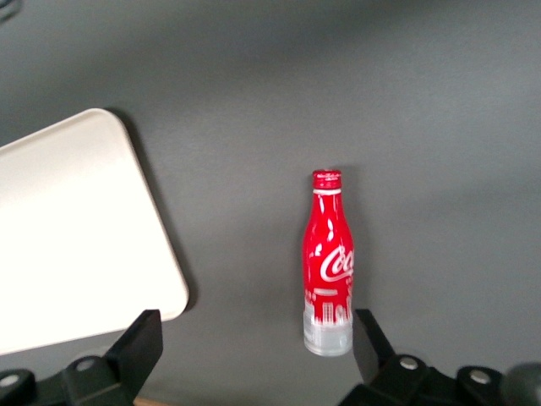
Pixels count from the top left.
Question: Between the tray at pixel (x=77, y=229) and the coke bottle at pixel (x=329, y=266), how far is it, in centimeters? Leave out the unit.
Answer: 31.6

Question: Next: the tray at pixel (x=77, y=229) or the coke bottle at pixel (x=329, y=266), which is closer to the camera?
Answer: coke bottle

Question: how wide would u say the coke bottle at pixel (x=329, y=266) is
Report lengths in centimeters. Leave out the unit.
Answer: 4.8

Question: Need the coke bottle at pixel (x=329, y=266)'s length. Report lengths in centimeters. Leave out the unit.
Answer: 18.2

